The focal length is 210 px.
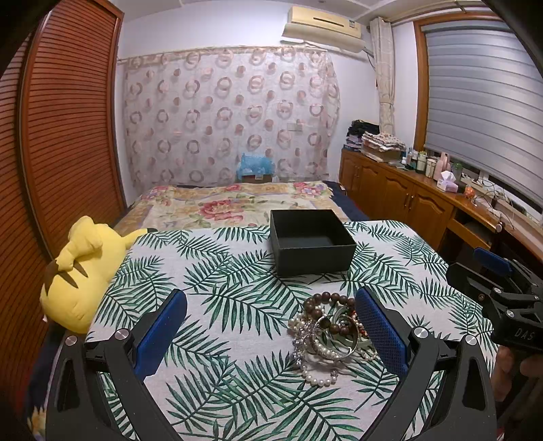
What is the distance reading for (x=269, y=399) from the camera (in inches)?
6.57

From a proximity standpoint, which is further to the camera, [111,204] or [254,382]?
[111,204]

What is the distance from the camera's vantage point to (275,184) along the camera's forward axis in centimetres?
155.0

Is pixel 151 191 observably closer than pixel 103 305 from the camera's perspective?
No

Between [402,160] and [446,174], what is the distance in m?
0.589

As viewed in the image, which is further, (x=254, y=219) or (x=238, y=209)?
(x=238, y=209)

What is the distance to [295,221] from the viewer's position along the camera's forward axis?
0.420 metres

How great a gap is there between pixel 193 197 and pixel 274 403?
135.5 centimetres

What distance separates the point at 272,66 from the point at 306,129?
0.785 metres

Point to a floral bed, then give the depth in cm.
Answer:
(237, 204), 127.1 cm

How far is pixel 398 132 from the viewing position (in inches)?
67.57

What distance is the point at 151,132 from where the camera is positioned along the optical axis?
5.648 feet

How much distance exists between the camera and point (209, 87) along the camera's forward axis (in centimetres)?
163.5

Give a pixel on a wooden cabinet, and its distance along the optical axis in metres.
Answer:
(406,196), 1.327 metres

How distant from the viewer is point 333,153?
2.212 meters

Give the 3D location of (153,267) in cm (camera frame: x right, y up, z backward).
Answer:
(-21.4, -6.6, -33.4)

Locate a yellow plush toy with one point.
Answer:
[80,270]

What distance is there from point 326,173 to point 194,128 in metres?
1.511

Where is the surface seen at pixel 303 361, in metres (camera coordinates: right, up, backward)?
(0.038, -0.152, -0.207)

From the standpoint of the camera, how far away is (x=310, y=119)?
1.952 m
